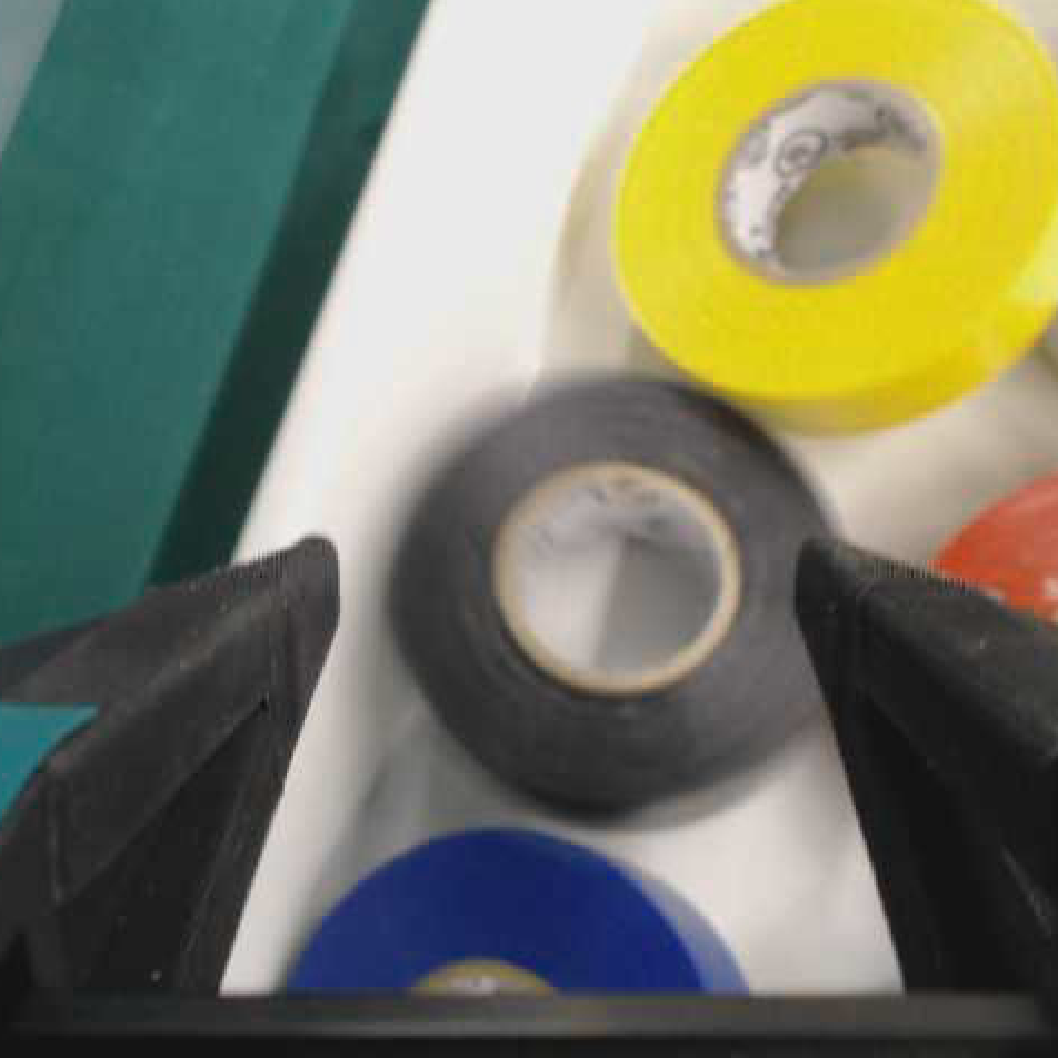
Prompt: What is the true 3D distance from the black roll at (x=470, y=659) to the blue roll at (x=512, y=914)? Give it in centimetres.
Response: It comes to 4.5cm.

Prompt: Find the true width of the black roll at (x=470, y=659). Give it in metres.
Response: 0.070m, roughly.

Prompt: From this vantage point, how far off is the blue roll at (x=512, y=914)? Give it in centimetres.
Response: Depth: 19.8cm.

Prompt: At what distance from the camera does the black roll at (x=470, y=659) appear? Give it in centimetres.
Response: I'd say 22.8cm.

